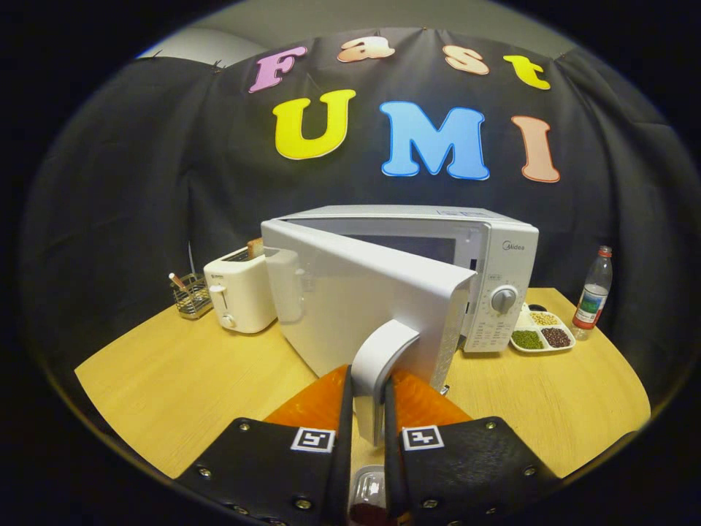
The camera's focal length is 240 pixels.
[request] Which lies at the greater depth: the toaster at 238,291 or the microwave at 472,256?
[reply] the toaster
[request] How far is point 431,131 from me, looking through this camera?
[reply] about 0.580 m
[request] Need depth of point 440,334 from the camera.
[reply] about 0.109 m
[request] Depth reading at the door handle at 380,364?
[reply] about 0.110 m
